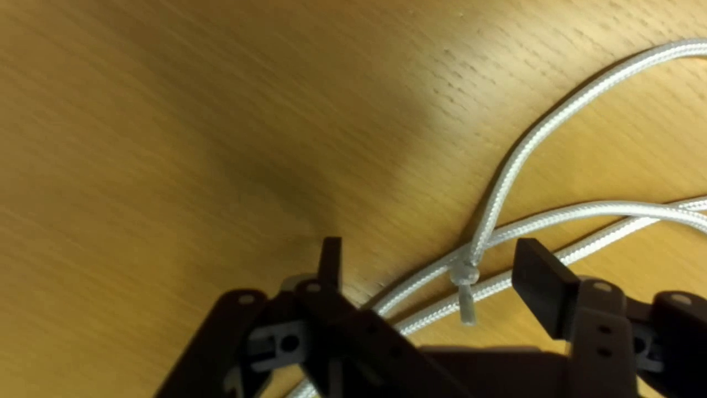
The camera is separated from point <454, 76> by 16.5 centimetres.
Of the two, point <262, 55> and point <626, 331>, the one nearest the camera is point <626, 331>.
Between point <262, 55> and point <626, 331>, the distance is 14.9 centimetres.
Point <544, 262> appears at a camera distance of 13.9 centimetres.
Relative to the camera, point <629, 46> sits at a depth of 16.6 centimetres.
